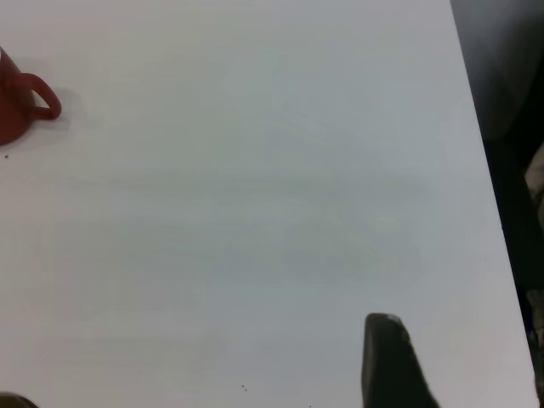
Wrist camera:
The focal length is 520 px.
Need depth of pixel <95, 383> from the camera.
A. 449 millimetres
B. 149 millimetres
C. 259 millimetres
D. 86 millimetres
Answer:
A. 449 millimetres
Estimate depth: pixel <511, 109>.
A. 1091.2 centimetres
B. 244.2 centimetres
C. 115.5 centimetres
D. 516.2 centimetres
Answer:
C. 115.5 centimetres
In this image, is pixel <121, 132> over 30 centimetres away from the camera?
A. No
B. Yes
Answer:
B. Yes
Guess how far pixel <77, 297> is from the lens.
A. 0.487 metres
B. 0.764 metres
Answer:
A. 0.487 metres
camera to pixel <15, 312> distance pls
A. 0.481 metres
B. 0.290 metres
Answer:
A. 0.481 metres
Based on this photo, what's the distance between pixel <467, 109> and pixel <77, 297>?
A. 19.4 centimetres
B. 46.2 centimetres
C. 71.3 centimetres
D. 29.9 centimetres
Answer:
B. 46.2 centimetres
